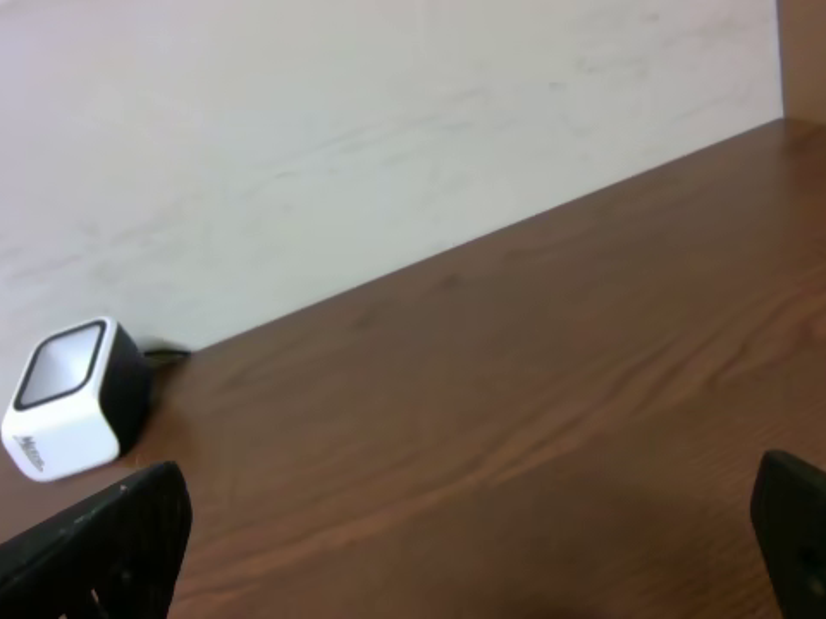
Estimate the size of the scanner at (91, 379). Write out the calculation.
Real span ≈ 14.1 cm
Edges: (47, 480), (117, 322)
Apparent span = √((117 - 47)² + (480 - 322)²) = 173 px
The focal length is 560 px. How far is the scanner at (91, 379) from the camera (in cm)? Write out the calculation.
Depth = focal length · real span / apparent span = 560 · 14.1 / 173 = 45.6 cm
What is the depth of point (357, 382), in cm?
45.1
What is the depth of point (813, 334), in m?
0.336
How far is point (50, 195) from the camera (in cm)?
49.7
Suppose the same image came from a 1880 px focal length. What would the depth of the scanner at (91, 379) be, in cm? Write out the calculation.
Depth = focal length · real span / apparent span = 1880 · 14.1 / 173 = 153.2 cm
